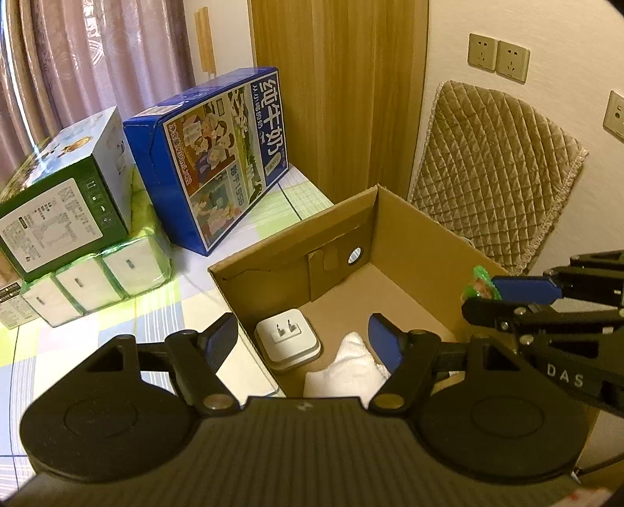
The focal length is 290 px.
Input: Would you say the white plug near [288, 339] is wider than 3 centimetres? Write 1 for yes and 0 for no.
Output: 1
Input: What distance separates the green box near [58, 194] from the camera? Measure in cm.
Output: 24.9
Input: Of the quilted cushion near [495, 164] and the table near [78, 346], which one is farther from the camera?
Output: quilted cushion
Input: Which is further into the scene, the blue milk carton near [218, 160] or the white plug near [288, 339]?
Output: blue milk carton
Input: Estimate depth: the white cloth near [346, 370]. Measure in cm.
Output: 25.8
